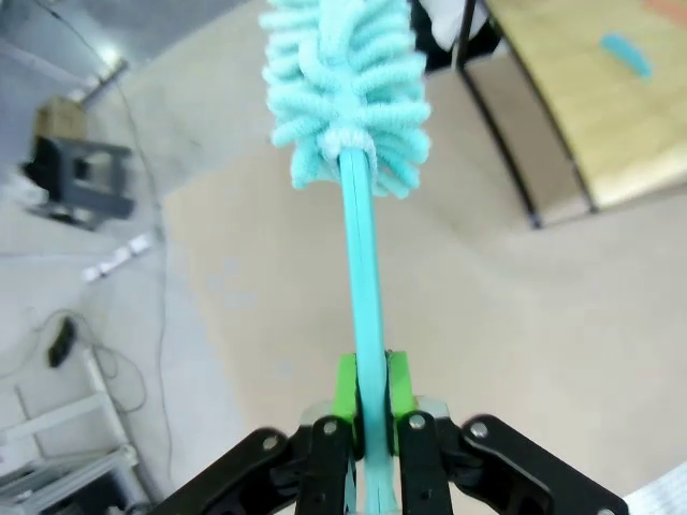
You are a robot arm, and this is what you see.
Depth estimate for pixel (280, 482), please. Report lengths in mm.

92 mm

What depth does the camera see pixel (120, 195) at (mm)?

1446 mm

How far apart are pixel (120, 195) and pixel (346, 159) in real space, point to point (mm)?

1649 mm

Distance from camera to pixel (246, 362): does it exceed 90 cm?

Nope

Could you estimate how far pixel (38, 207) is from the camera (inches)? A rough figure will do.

43 in

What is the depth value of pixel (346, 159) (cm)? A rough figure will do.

13 cm

